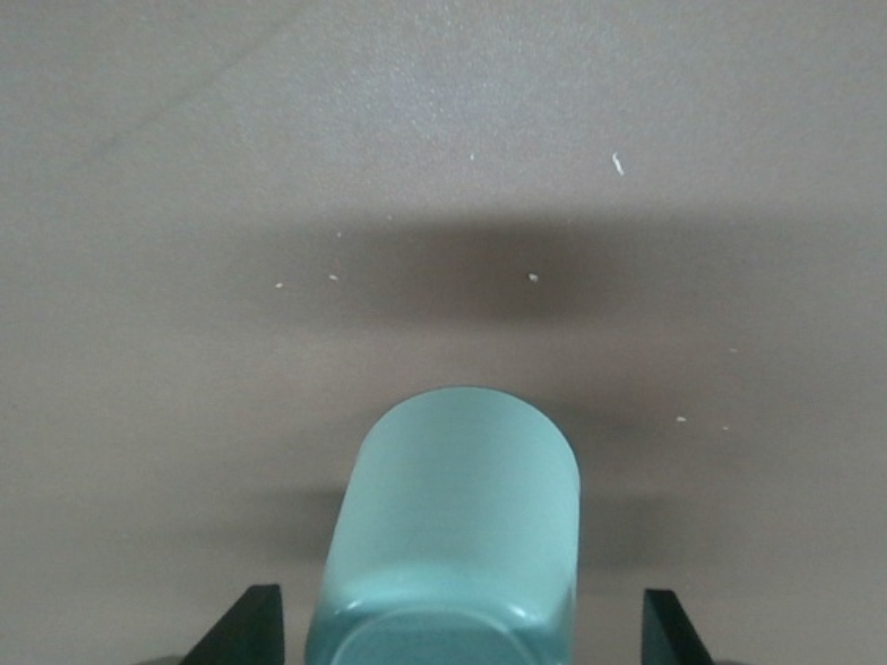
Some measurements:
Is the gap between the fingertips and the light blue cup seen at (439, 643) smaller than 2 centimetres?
No
